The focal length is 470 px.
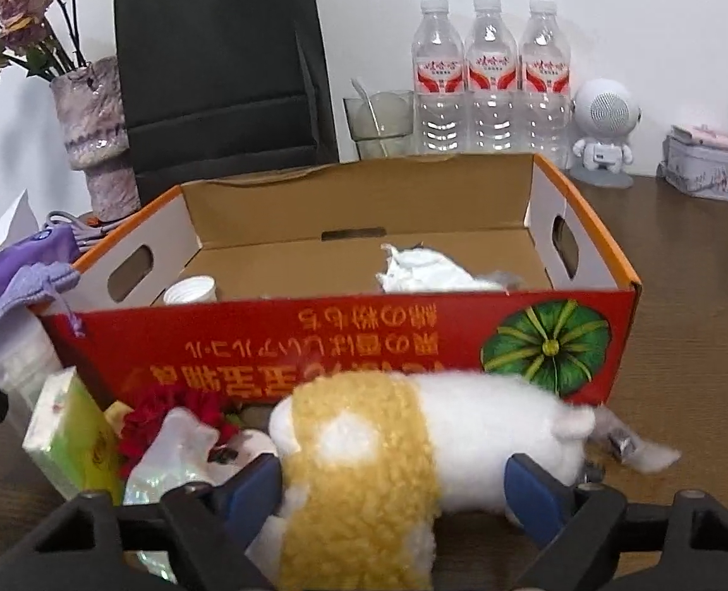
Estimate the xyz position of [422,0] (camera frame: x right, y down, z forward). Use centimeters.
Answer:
(6.4, -36.7, 49.3)

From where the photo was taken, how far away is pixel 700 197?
0.461m

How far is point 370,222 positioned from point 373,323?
0.730 feet

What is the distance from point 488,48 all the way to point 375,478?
1.650ft

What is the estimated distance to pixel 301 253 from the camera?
1.304 feet

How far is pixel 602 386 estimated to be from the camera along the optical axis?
20.1cm

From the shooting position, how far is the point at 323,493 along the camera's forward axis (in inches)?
5.09

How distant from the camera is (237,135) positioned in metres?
0.514

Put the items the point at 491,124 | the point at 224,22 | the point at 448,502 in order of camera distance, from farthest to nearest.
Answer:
the point at 491,124, the point at 224,22, the point at 448,502

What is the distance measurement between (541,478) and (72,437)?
0.563 ft

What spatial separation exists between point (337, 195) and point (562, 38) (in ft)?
1.097

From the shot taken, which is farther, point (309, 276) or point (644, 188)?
point (644, 188)

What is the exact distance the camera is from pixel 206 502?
3.57 inches

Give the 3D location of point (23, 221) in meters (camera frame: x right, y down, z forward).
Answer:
(-0.334, -0.084, 0.370)

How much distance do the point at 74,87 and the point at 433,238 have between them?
20.46 inches

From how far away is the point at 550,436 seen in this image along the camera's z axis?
0.479 ft

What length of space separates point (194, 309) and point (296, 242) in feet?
0.736

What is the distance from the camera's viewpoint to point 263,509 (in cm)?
11.8

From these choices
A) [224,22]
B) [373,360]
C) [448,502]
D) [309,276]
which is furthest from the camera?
[224,22]

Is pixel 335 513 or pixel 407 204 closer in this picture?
pixel 335 513

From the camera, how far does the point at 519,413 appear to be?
0.500ft

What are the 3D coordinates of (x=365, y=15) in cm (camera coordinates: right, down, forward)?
(-0.4, -35.5, 51.7)

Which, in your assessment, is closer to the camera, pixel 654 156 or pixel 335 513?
pixel 335 513
